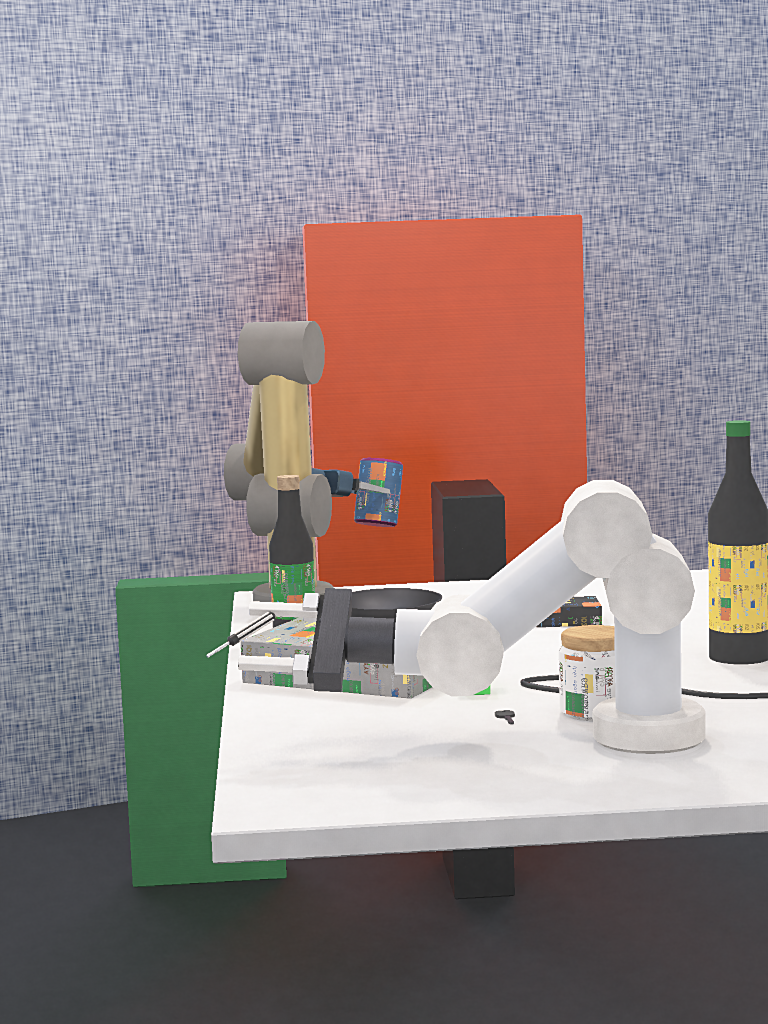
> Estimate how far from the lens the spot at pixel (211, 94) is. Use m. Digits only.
4.55
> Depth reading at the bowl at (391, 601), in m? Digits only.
2.59
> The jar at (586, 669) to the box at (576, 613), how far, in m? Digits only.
0.51
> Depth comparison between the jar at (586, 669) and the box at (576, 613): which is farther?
box
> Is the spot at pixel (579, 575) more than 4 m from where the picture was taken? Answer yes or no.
no
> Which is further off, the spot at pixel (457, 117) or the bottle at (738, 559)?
spot at pixel (457, 117)
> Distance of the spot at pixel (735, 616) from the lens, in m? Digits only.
2.19
